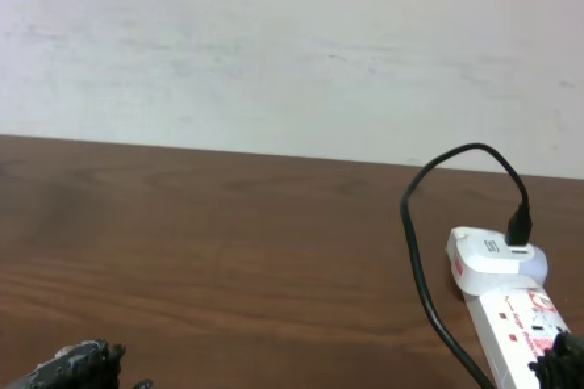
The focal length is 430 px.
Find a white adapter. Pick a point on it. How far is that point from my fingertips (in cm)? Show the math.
Where the fingertips would meet: pixel (321, 380), depth ≈ 9.5 cm
White adapter: pixel (500, 272), depth ≈ 32.9 cm
Ahead = object depth − fingertip depth = 32.9 − 9.5 = 23.4 cm
Right of the fingertips ≈ 13.8 cm
Down from the fingertips ≈ 0.3 cm
Straight-line distance = √(ahead² + right² + down²) = √(23.4² + 13.8² + 0.3²) = 27.2 cm
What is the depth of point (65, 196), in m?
0.474
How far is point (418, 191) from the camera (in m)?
0.528
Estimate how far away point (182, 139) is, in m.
0.603
